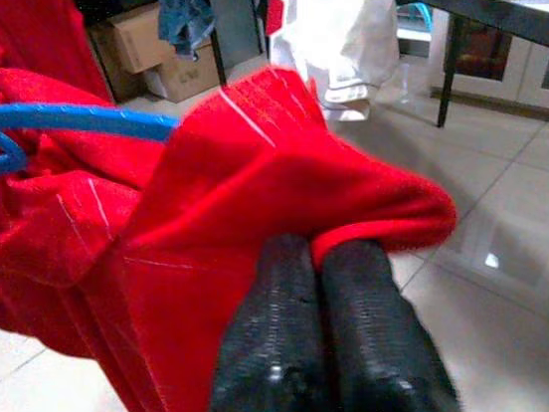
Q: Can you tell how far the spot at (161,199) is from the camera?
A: About 102 mm
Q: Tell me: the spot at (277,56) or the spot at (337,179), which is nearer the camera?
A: The spot at (337,179)
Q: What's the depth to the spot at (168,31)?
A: About 1031 mm
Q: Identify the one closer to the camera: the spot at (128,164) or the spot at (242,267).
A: The spot at (242,267)
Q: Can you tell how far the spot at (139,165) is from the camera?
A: About 162 mm
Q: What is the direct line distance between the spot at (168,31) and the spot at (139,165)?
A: About 996 mm
